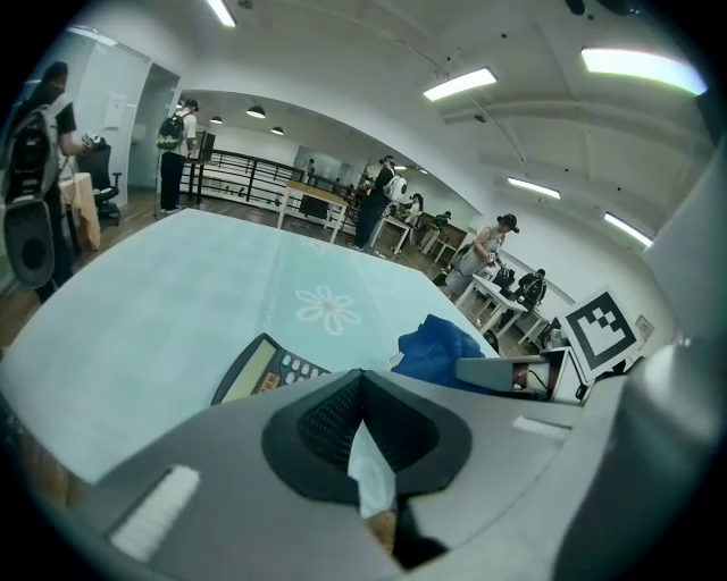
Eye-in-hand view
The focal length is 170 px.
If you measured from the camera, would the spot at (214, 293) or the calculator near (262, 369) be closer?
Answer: the calculator near (262, 369)
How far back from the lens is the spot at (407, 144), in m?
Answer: around 2.873 m
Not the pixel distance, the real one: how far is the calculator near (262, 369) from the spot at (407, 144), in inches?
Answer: around 165.3 in
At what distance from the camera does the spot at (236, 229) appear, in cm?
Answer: around 49.4 cm
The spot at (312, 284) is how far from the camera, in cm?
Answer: around 42.8 cm
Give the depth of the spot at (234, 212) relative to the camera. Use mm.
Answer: around 2317 mm
